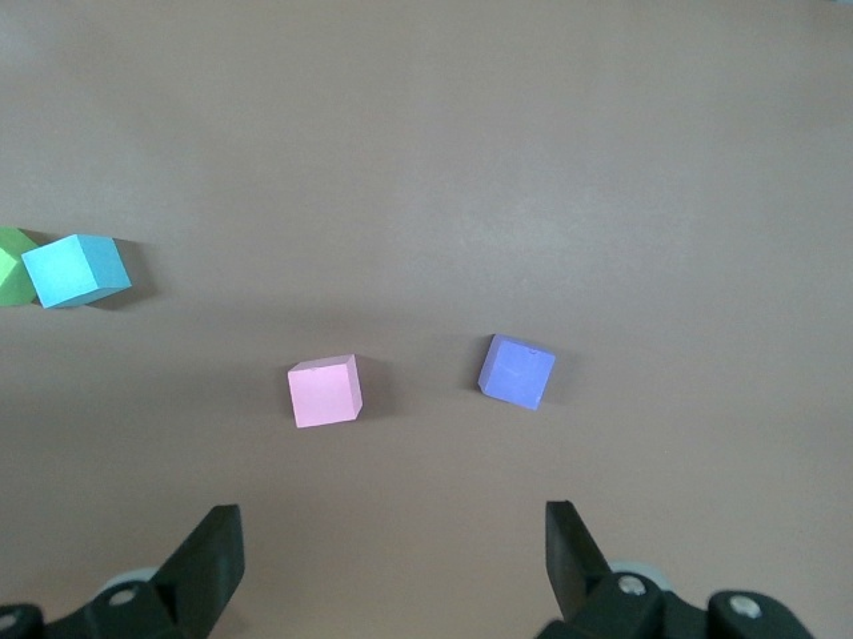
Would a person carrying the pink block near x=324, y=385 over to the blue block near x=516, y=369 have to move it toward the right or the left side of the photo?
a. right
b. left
a. right

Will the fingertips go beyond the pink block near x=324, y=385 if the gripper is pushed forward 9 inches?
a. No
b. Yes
a. No

